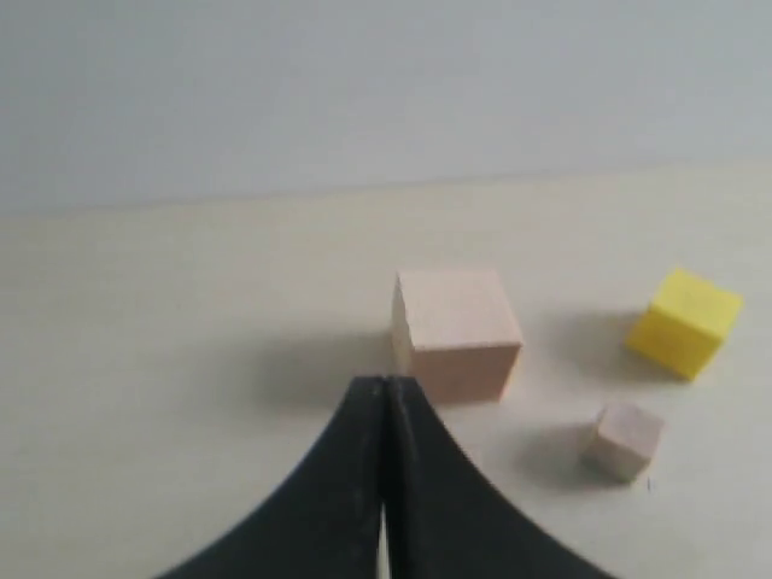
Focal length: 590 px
Suppose the large pale wood cube at <456, 338> and the yellow cube at <690, 316> trade spots. Would the large pale wood cube at <456, 338> then be the one farther left in the image? Format: JSON
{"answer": "no"}

From the viewpoint of someone standing in front of the camera but facing toward the lens, on which side, left or right, does the large pale wood cube at <456, 338> sit relative to the yellow cube at <690, 316>? Format: JSON
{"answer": "right"}

Splitting the photo into two halves along a vertical line through the gripper, is the small cube at <623, 443> missing from the right or left part? Format: JSON
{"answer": "left"}

Which sideways direction, right or left, would bring the gripper nearer to the small cube at <623, 443> as the camera sees it? Format: JSON
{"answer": "right"}

If the photo were read like a map with north at the top, which of the small cube at <623, 443> or the large pale wood cube at <456, 338> would be further south? Format: JSON
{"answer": "the small cube"}

